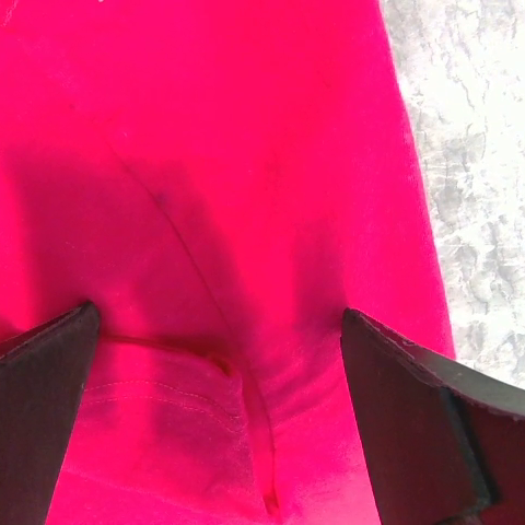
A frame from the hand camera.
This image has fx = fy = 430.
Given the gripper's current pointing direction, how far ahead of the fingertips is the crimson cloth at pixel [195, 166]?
2.8 centimetres.
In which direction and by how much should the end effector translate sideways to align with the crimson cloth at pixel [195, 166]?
Left 0.6 centimetres.
